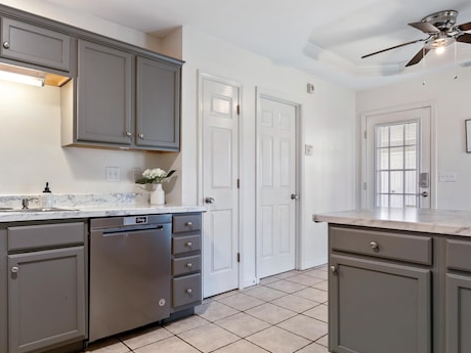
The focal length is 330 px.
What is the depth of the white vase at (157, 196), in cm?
285.5
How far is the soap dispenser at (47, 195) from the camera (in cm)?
235.4
